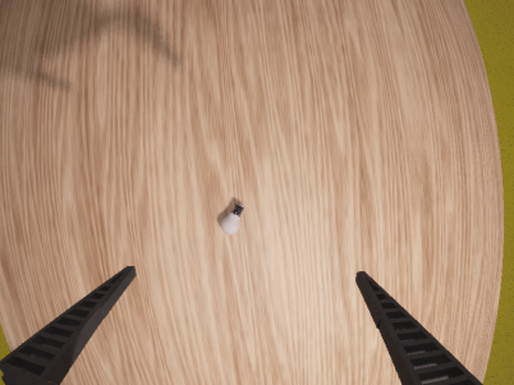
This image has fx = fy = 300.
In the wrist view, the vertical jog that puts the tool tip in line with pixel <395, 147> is 2.6 cm up.
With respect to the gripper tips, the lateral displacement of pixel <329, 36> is 9.9 cm to the right.
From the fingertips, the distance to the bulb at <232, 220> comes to 23.6 cm.
